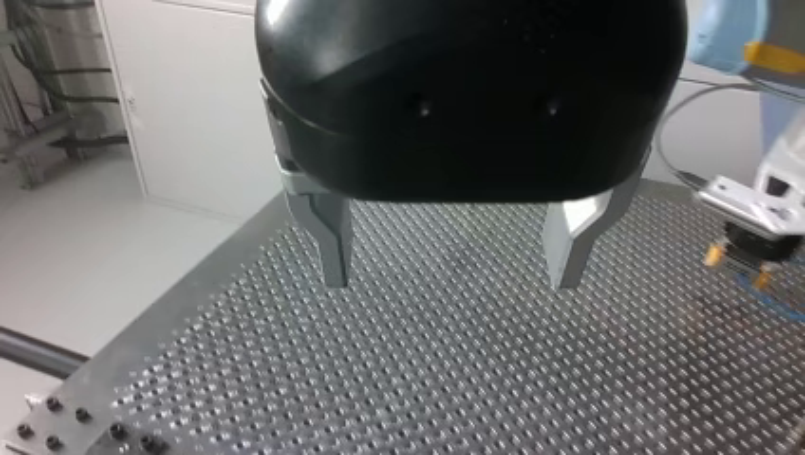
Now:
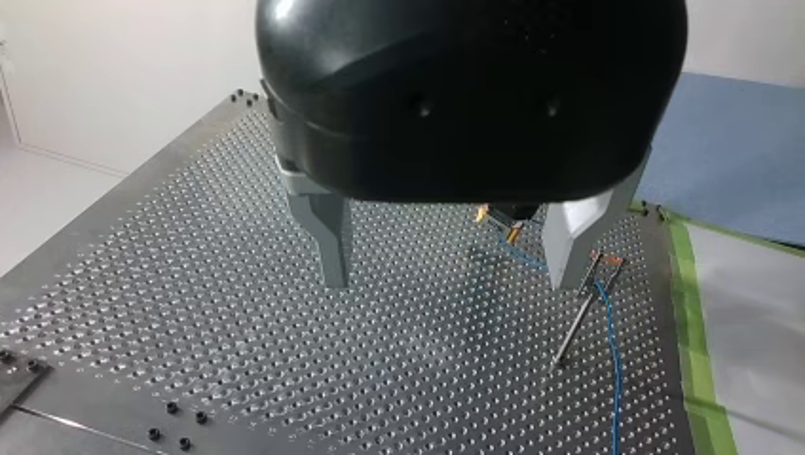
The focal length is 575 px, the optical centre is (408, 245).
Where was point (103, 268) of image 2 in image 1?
[224, 322]
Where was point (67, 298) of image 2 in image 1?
[185, 358]
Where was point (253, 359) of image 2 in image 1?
[398, 434]
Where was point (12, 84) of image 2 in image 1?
[139, 139]
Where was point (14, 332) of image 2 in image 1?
[127, 400]
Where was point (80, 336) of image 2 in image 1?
[199, 404]
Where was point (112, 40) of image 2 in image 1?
[231, 90]
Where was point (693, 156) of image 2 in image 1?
out of view
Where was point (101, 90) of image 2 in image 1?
[221, 139]
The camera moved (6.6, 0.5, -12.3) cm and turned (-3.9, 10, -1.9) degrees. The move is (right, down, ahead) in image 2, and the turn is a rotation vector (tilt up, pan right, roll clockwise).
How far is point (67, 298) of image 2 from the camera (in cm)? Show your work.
Same point in image 1: (185, 358)
Lens distortion: small
Without the rotation = (185, 358) rotated by (3.9, -10, 1.9) degrees = (60, 316)
Parallax in y = 316 - 298 = 18 px
Pixels from centre = 316 - 245 = 71 px
Depth = (focal length * move down - pixels from centre * move ahead) / parallax = (575 * 0.5 - 71 * (-12.3)) / 18 = (287.5 - (-873.3)) / 18 = 1160.8 / 18 = 64.5 cm
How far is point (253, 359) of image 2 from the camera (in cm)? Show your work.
Same point in image 1: (398, 434)
Lens distortion: small
Without the rotation = (398, 434) rotated by (3.9, -10, 1.9) degrees = (292, 393)
Parallax in x = 292 - 253 = 39 px
Pixels from centre = 292 - 408 = -116 px
Depth = (focal length * move right - pixels from centre * move ahead) / parallax = (575 * 6.6 - (-116) * (-12.3)) / 39 = (3795 - 1426.8) / 39 = 2368.2 / 39 = 60.7 cm
